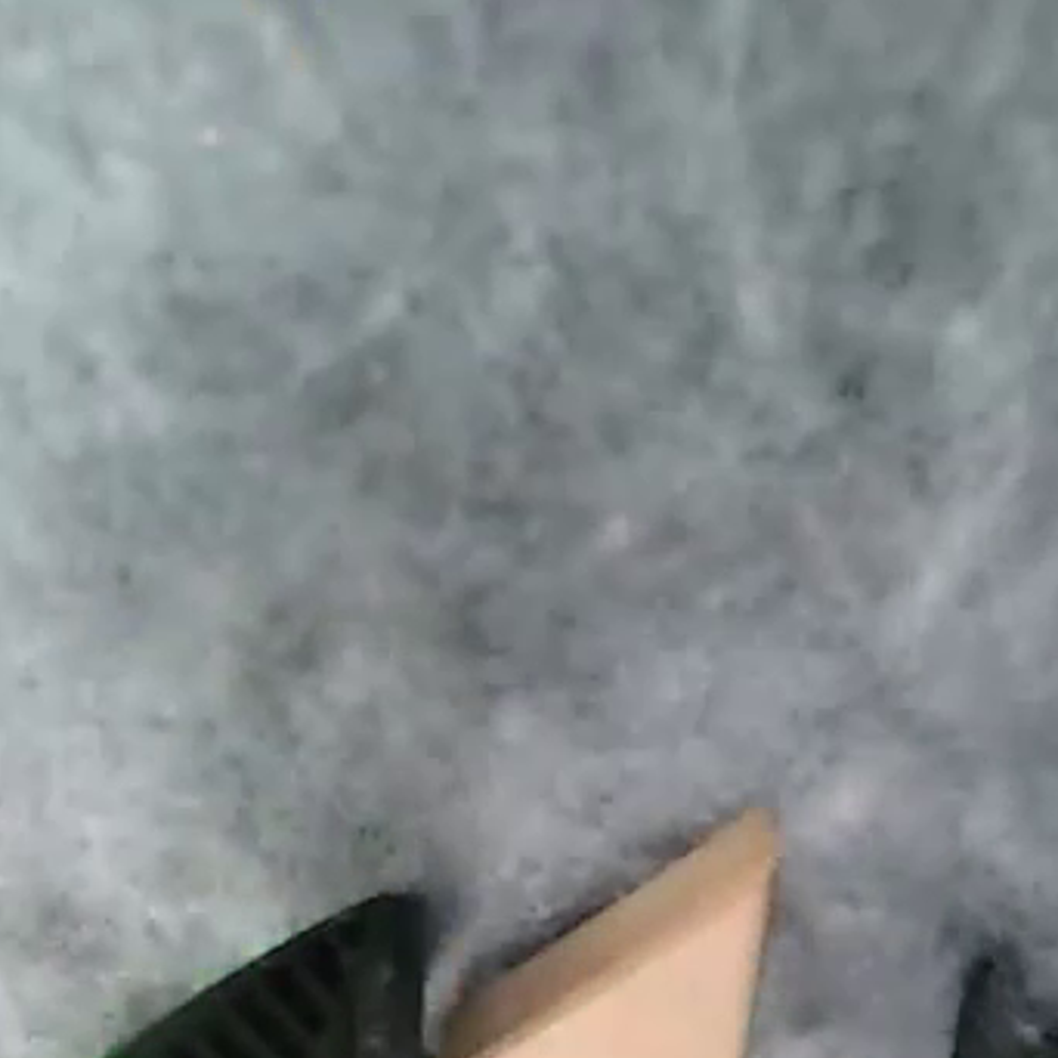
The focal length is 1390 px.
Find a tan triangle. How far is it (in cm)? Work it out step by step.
Position in the image: (595, 1056)
Edges: (469, 1002), (743, 1048)
Size in pixels = √((743 − 469)² + (1048 − 1002)²) = 278 px
Actual size ≈ 2.2 cm
Distance from the camera = focal length × actual size / size in pixels = 1390 × 2.2 / 278 = 11.0 cm
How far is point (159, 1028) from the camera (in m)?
0.10
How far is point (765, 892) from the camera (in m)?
0.10
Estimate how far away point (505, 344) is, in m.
0.09
